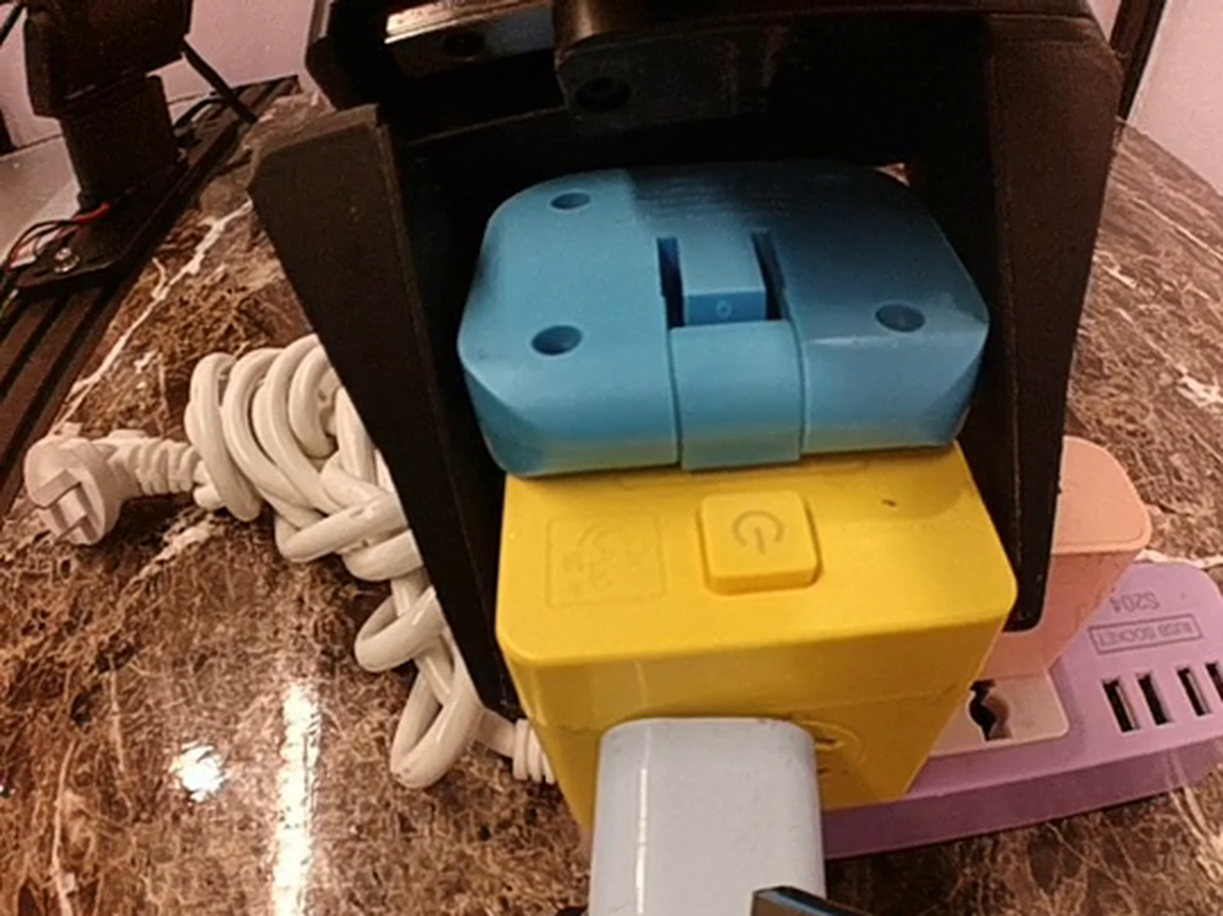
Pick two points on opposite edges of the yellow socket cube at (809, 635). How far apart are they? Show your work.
Real size ≈ 5.4 cm
Opposite edges: (505, 656), (1006, 622)
Apparent size = √((1006 − 505)² + (656 − 622)²) = 502 px
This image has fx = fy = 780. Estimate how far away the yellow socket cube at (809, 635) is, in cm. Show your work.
Depth = focal length × real size / apparent size = 780 × 5.4 / 502 = 8.4 cm
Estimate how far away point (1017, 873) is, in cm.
15.3
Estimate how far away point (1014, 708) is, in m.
0.145
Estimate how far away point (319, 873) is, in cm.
14.0
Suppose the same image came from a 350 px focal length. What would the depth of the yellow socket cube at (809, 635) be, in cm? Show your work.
Depth = focal length × real size / apparent size = 350 × 5.4 / 502 = 3.8 cm
